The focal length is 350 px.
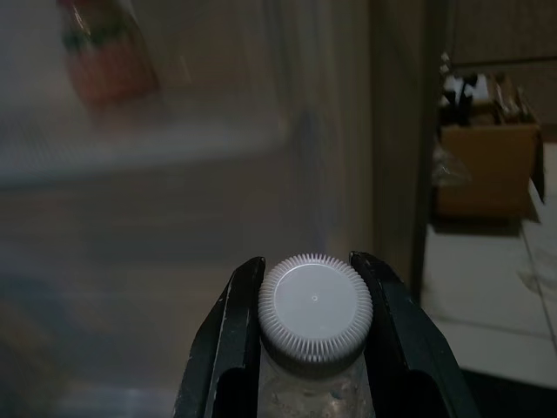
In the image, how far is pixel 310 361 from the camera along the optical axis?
0.074 meters

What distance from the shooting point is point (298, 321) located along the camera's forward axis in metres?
0.077

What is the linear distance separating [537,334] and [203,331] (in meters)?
1.042

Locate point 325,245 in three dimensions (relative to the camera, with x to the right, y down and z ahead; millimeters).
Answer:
(26, 23, 198)

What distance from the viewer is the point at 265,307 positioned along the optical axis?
80mm

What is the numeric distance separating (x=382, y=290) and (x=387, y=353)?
0.56 inches

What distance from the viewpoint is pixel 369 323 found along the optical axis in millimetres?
79

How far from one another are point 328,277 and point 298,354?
1.9 centimetres

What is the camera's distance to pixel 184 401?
6.2cm

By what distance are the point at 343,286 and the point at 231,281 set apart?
0.028 meters

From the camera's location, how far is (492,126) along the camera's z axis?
875mm

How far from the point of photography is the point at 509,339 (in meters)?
0.851

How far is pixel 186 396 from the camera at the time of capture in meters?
0.063

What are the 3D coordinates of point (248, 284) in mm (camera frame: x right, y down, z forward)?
(-8, 20, 87)

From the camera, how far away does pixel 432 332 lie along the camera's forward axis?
0.237 ft

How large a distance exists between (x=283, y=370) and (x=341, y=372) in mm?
13

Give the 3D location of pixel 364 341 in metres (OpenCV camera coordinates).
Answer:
(0.019, 0.030, 0.078)
